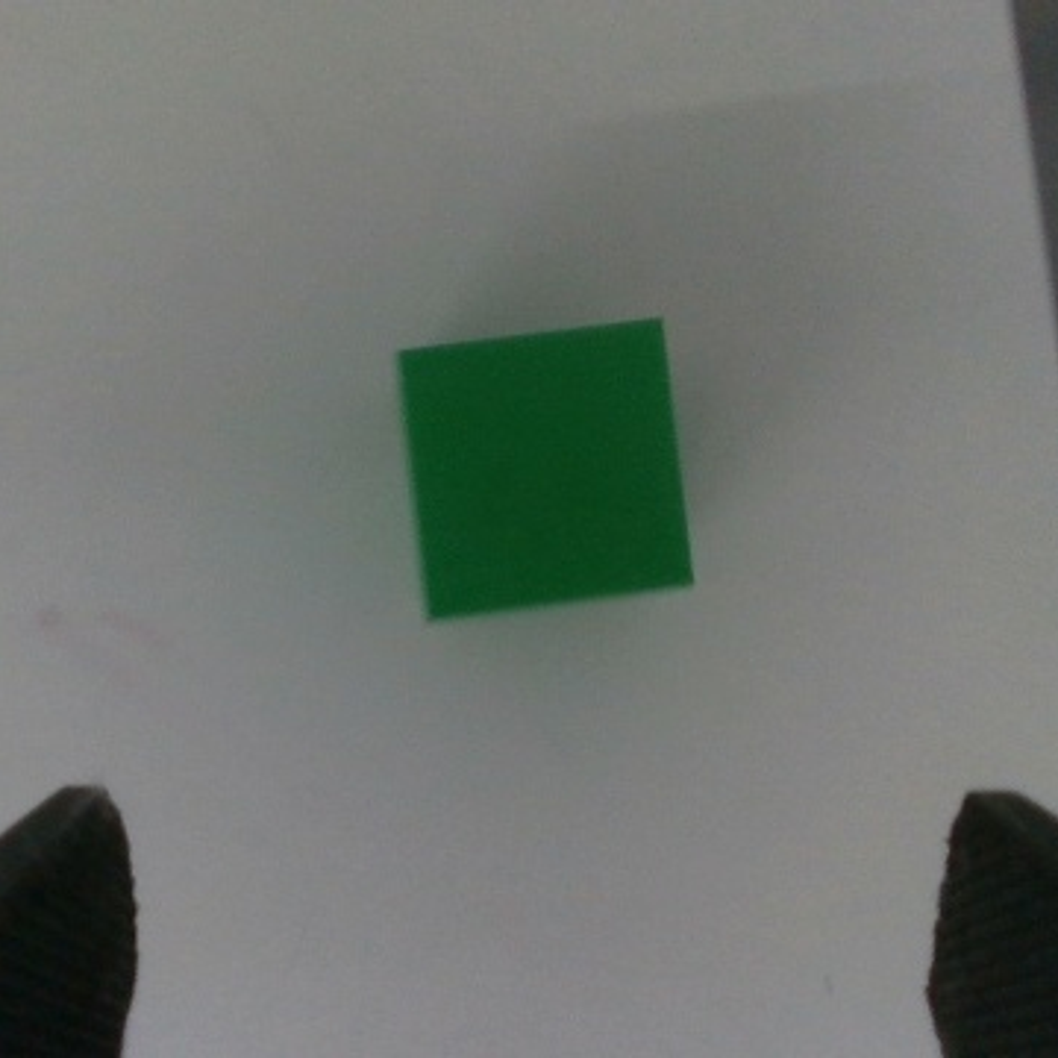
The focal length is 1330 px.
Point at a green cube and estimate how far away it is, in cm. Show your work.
Position in the image: (542, 468)
Endpoints: (412, 486), (681, 452)
Span in pixels = sqrt((681 - 412)^2 + (486 - 452)^2) = 271 px
Real span: about 4.9 cm
Depth = focal length * real span / span in pixels = 1330 * 4.9 / 271 = 24.0 cm
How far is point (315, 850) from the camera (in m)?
0.288
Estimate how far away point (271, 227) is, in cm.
28.9
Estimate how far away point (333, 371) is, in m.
0.289
